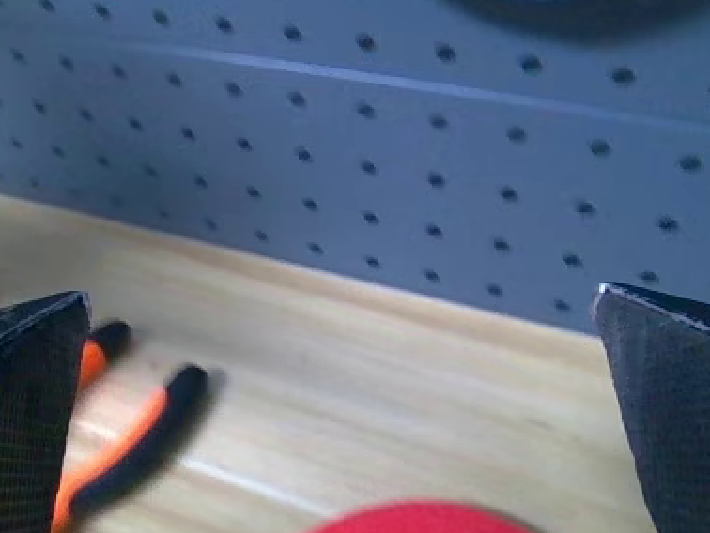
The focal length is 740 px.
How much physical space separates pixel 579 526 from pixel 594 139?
120 mm

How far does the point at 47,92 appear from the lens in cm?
29.8

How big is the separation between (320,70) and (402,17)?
0.04 m

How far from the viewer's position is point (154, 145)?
30.1cm

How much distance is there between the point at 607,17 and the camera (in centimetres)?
20.5

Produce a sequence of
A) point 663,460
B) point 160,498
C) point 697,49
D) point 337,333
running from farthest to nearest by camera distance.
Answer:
point 337,333, point 160,498, point 697,49, point 663,460

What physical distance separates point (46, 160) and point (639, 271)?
25.4cm

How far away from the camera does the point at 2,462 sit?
0.226ft

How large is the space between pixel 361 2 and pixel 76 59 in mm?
123

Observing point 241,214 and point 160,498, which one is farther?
point 241,214

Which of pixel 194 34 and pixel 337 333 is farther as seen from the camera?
pixel 337 333

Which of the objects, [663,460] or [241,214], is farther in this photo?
[241,214]

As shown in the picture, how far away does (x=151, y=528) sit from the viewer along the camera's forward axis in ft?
0.80

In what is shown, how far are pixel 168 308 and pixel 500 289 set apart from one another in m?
0.14

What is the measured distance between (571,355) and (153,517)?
0.526 ft

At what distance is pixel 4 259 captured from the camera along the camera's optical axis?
1.083 ft

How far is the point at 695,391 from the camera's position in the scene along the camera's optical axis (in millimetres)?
84

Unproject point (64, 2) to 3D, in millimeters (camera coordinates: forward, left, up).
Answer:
(261, 106, 97)

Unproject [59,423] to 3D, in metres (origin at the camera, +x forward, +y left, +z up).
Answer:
(0.085, 0.035, -0.019)

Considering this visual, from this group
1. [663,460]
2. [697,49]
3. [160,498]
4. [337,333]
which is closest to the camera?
[663,460]

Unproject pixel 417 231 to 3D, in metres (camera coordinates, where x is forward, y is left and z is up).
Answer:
(0.287, -0.023, 0.013)

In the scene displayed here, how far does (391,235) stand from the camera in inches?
11.51

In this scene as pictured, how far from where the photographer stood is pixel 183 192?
0.32m
